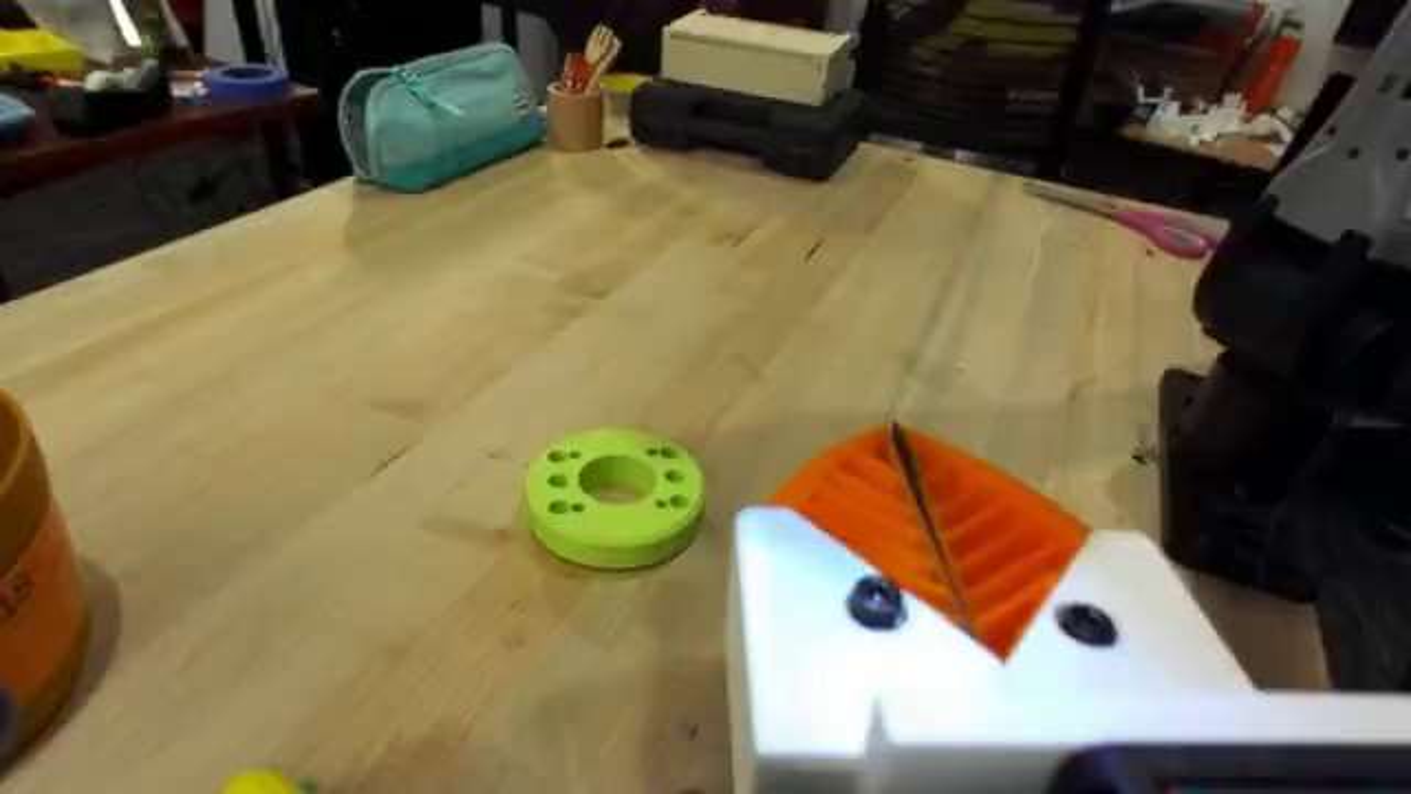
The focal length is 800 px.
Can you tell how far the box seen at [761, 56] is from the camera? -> 85 cm
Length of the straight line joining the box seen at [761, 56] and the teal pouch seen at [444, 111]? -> 33 cm
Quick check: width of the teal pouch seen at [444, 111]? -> 12 cm
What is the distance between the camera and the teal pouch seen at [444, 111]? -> 76 cm
